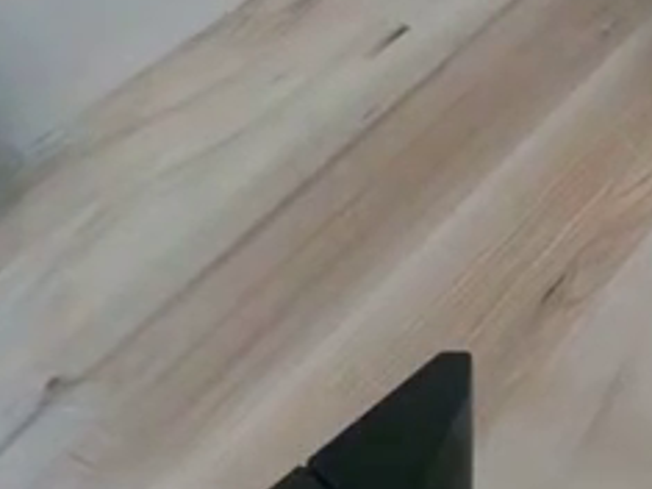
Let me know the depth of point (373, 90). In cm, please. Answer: Roughly 26.2 centimetres from the viewpoint.
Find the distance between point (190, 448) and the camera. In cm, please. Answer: It's roughly 20.9 centimetres from the lens.
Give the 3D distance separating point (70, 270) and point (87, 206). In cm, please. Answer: That's roughly 1.8 centimetres.
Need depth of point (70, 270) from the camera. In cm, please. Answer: 22.9 centimetres, roughly.
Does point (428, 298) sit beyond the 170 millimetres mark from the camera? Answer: yes
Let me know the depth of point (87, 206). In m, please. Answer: About 0.238 metres.
